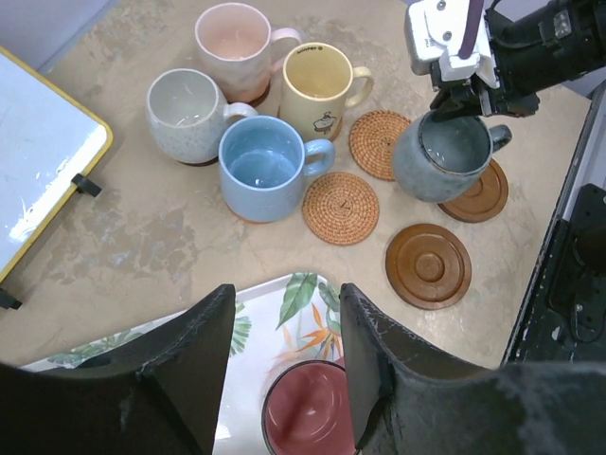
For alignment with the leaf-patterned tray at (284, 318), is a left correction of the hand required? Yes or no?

yes

